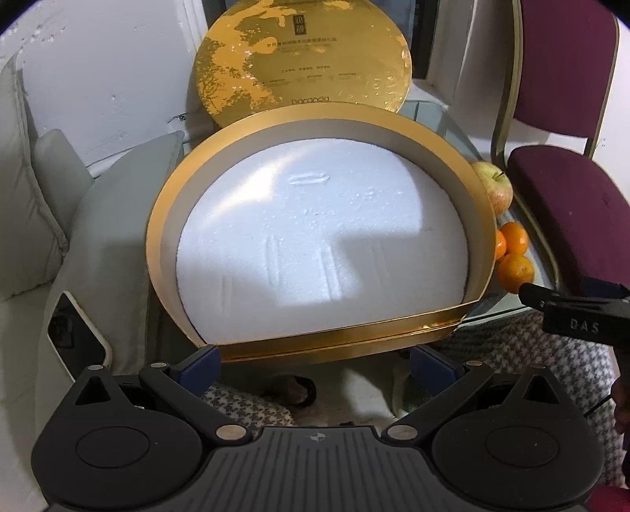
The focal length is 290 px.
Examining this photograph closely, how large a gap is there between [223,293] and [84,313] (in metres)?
0.20

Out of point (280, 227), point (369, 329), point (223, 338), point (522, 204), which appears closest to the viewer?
point (369, 329)

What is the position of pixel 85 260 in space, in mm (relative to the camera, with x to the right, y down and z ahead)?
(-334, -23, 323)

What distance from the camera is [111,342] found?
26.9 cm

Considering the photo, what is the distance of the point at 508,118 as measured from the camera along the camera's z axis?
1.315 feet

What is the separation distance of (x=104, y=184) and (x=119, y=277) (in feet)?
0.75

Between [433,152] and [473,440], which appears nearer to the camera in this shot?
[473,440]

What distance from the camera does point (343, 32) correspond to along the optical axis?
0.34 m

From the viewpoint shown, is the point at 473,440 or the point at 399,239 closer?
the point at 473,440

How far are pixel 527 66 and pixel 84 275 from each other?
2.604ft

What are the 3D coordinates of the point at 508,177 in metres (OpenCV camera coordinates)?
(0.353, -0.184, 0.440)

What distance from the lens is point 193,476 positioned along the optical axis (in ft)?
0.14

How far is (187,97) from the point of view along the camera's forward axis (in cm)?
41.5

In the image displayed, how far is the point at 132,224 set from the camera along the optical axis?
0.34 meters

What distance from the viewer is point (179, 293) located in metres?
0.29

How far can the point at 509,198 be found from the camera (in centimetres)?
28.7

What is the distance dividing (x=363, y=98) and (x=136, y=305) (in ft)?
1.36

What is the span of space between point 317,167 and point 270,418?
297 mm

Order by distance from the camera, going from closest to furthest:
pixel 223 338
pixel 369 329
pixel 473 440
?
pixel 473 440, pixel 369 329, pixel 223 338

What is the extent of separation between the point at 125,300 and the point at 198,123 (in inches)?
14.37

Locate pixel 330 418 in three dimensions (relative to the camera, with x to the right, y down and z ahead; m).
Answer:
(0.025, 0.293, 0.560)

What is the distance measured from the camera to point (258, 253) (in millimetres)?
304

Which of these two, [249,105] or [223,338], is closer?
[223,338]
